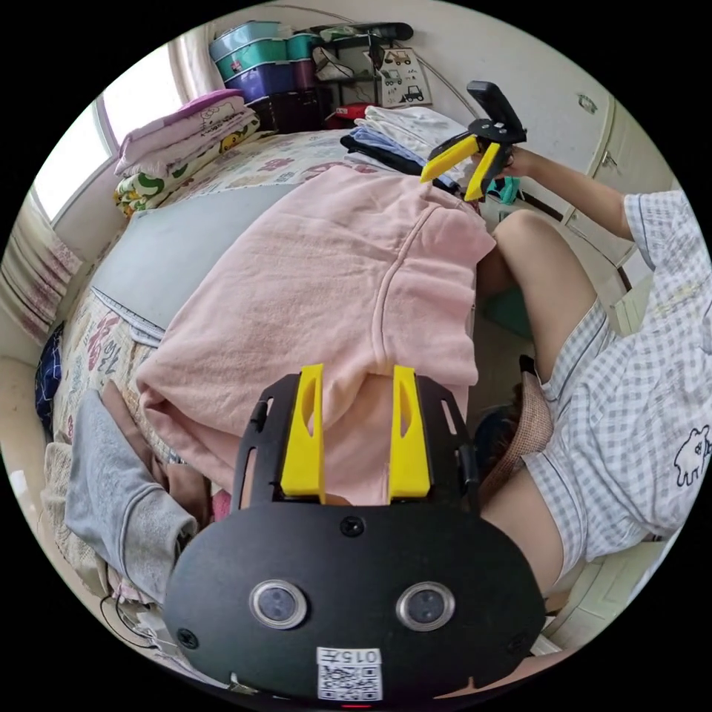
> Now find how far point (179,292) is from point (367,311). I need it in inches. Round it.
15 inches
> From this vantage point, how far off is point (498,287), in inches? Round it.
24 inches
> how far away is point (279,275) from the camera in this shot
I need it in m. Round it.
0.31 metres
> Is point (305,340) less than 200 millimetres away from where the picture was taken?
no
